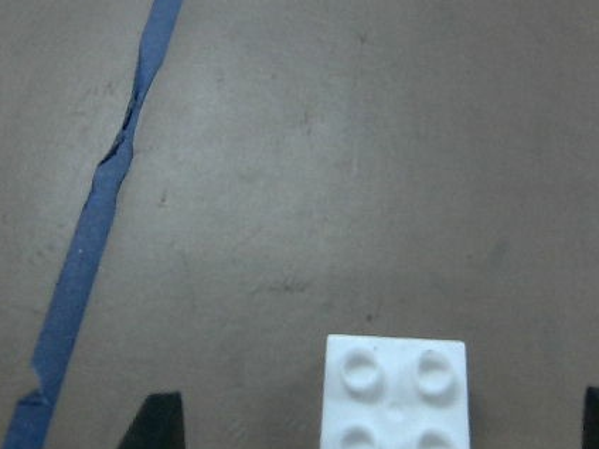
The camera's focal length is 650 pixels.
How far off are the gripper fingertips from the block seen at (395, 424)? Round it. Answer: 0.02m.
